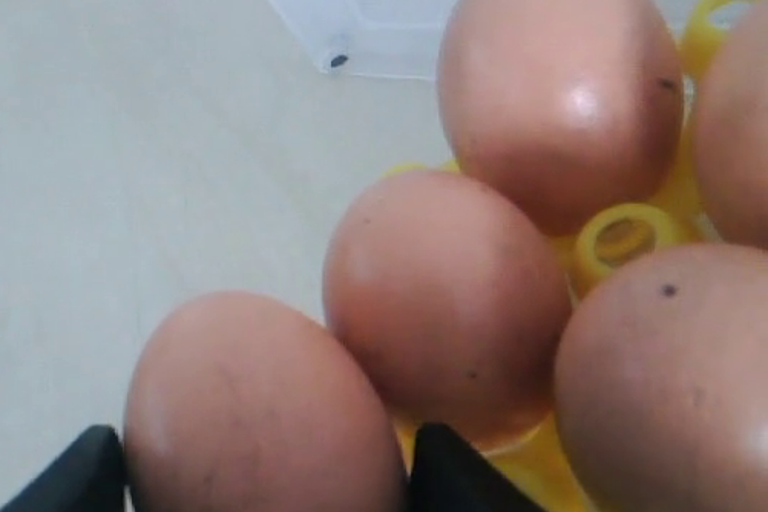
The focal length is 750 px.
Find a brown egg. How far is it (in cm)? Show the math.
Location: (448, 299)
Edges: (404, 415), (493, 190)
Apparent span = sqrt((493 - 404)^2 + (415 - 190)^2) = 242 px
Actual span: about 4.1 cm
Distance = focal length * actual span / apparent span = 750 * 4.1 / 242 = 12.7 cm
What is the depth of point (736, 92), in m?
0.108
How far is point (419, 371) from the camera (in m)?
0.123
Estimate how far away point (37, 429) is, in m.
0.262
